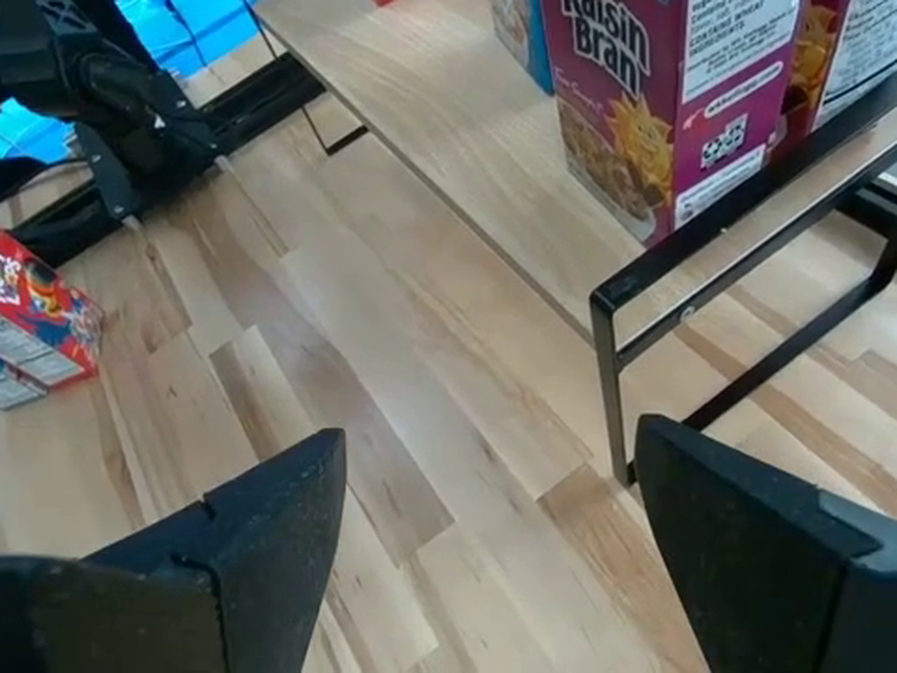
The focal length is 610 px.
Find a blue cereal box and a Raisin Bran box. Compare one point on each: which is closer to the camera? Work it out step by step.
Blue cereal box: at (529, 28), depth ≈ 28.7 cm
Raisin Bran box: at (671, 66), depth ≈ 16.0 cm
Comparison: 16.0 < 28.7
Answer: Raisin Bran box
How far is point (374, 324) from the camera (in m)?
0.45
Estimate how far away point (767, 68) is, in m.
0.17
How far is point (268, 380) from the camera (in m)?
0.45
